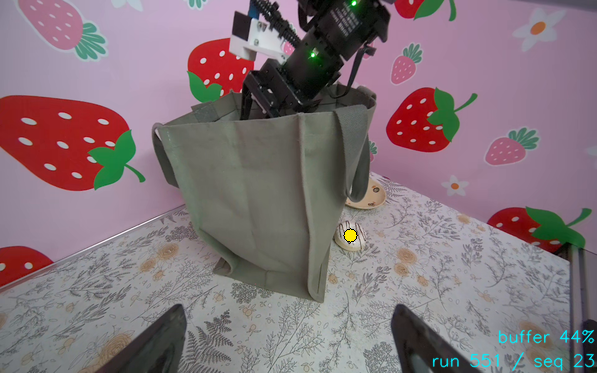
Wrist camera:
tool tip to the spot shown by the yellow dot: 371 millimetres
